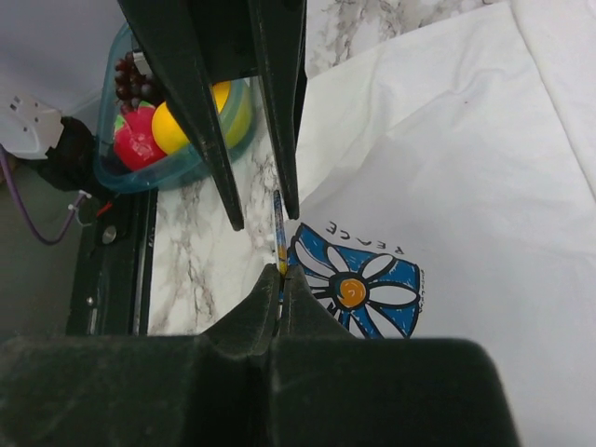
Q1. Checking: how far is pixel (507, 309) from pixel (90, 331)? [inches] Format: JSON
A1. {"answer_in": 20.2}

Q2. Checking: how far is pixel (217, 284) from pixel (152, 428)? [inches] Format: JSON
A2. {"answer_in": 16.6}

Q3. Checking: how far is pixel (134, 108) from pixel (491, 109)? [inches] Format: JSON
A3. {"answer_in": 18.6}

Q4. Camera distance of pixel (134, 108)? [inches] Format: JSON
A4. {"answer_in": 21.1}

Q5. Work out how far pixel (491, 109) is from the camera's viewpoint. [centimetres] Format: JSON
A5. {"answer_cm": 35.8}

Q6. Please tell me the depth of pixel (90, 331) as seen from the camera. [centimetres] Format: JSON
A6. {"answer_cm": 50.5}

